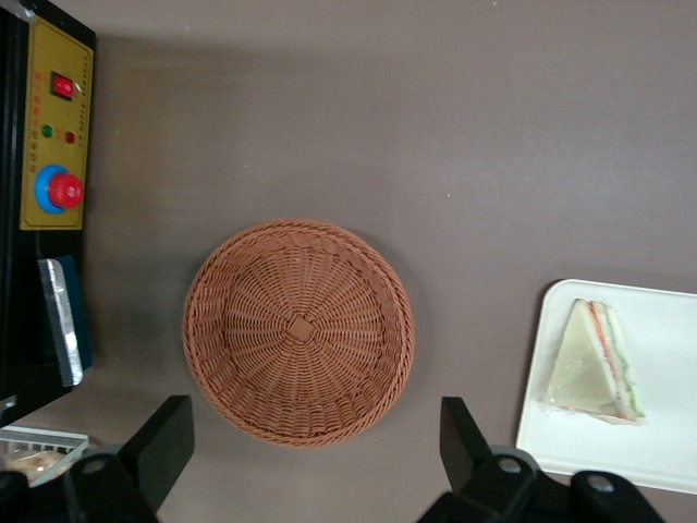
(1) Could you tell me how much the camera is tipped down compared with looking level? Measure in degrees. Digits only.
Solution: 82
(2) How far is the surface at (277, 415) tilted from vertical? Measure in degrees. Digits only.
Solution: 38
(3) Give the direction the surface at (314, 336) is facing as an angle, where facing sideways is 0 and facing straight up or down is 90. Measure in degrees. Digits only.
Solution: 87
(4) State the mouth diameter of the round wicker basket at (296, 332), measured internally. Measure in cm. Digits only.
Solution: 27.4
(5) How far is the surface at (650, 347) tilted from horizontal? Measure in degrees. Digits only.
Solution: 1
